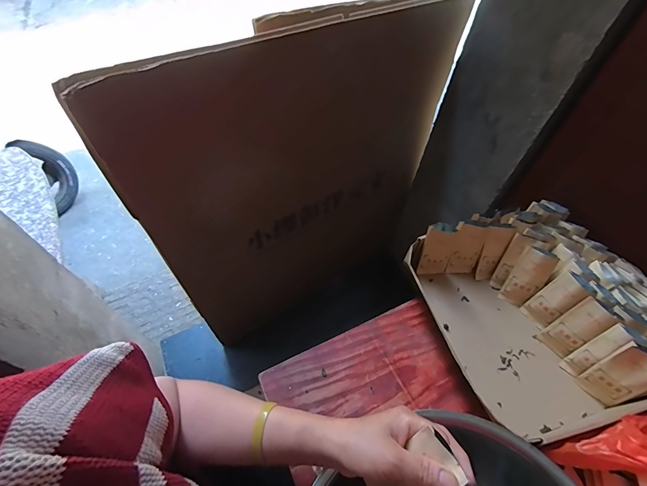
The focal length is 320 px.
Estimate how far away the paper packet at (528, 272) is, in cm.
54.8
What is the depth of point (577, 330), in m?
0.481
